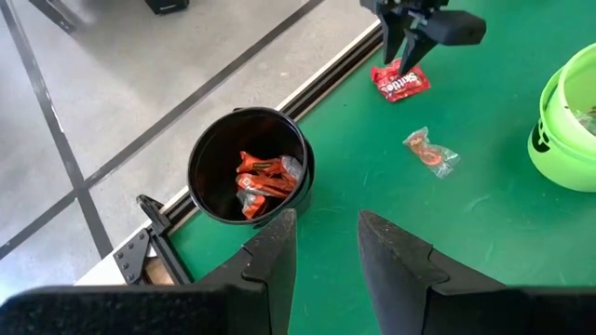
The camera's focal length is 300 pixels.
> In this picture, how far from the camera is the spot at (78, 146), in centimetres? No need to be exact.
176 cm from the camera.
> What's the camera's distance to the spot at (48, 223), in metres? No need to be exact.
It's about 1.59 m away.
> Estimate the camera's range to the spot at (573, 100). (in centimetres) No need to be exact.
Approximately 36 cm.
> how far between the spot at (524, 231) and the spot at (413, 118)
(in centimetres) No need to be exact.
Estimated: 20 cm.
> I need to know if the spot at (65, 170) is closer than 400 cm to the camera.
yes
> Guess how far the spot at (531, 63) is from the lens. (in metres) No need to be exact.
That's 0.44 m.
